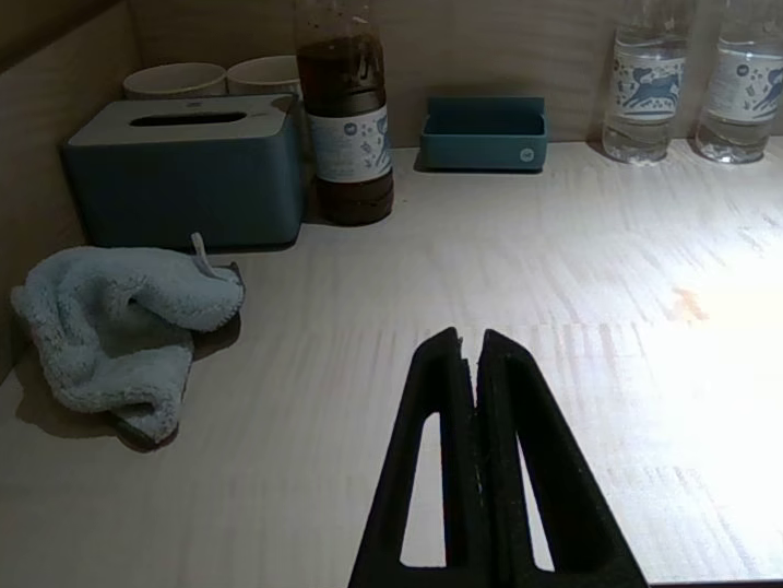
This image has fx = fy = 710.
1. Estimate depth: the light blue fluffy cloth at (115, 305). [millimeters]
407 mm.
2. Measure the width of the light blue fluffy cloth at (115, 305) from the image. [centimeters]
10.1 cm.
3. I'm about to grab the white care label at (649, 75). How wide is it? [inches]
2.3 in.
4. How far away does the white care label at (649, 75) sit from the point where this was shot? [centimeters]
61.4 cm.
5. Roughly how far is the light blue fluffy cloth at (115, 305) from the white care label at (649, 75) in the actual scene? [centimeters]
48.5 cm.
